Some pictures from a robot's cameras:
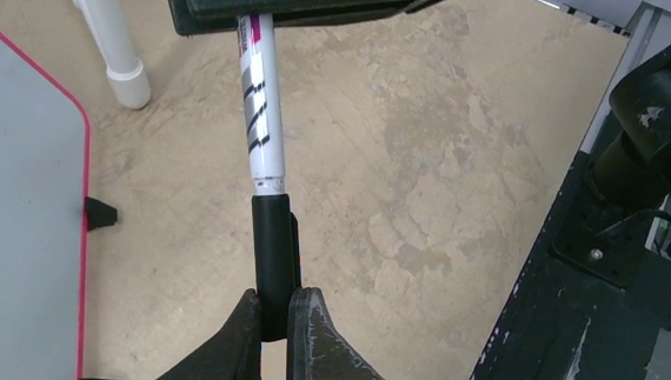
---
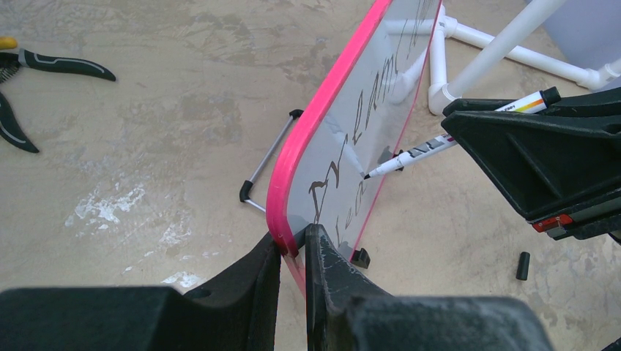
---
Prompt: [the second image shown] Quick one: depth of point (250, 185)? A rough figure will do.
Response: Around 378 millimetres.

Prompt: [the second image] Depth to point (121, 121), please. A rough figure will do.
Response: About 375 millimetres from the camera.

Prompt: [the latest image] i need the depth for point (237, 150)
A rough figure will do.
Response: Looks like 397 millimetres.

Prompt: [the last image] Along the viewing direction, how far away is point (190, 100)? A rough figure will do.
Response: Roughly 408 millimetres from the viewpoint.

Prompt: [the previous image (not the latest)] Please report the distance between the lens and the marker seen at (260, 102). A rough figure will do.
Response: I'd estimate 138 millimetres.

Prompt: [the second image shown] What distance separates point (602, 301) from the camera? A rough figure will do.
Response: The depth is 447 millimetres.

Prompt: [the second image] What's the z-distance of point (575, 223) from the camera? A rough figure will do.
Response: Maybe 180 millimetres.

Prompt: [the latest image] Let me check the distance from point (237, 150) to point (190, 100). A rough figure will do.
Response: Roughly 93 millimetres.

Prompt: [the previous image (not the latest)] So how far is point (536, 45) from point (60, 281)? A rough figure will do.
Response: Around 546 millimetres, point to point.

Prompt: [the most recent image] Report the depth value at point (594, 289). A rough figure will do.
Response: Its depth is about 451 millimetres.

